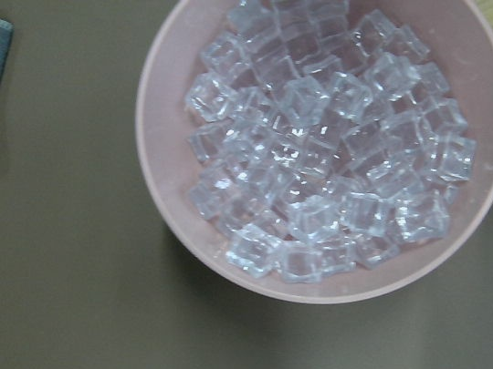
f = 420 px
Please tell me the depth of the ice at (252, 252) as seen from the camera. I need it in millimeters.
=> Estimated at 244 millimeters.
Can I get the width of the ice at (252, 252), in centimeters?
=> Best guess: 2.9 centimeters.
